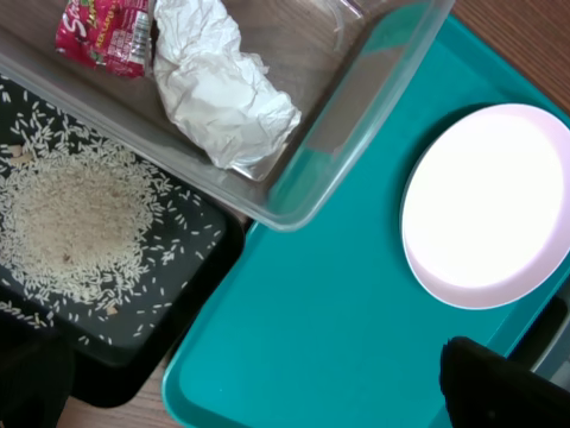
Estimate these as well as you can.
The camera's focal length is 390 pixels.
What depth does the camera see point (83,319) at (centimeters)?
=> Roughly 31 cm
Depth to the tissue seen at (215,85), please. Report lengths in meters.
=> Roughly 0.25 m
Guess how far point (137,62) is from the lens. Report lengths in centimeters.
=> Roughly 26 cm
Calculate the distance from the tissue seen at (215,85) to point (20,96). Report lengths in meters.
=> Roughly 0.14 m
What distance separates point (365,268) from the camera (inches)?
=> Roughly 14 in
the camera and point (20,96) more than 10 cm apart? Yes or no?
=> Yes
